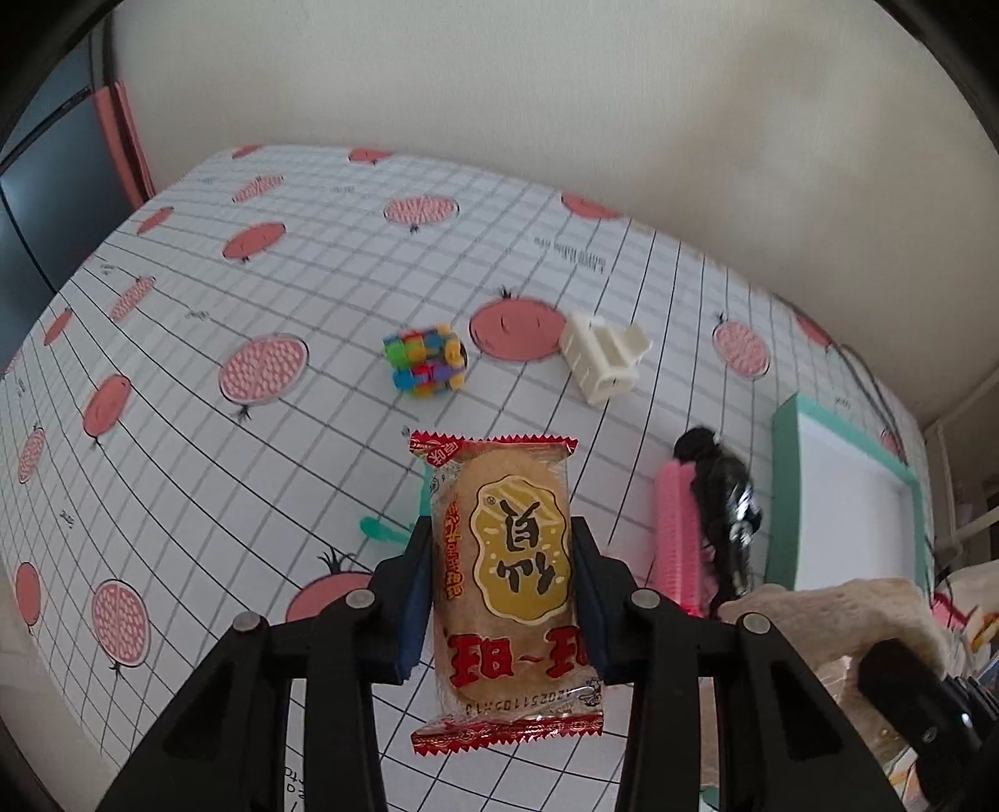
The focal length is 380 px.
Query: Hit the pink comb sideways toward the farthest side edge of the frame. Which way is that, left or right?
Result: Left.
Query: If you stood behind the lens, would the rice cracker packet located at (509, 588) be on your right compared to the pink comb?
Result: No.
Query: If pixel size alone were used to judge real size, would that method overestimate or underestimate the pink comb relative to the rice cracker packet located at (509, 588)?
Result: Underestimate.
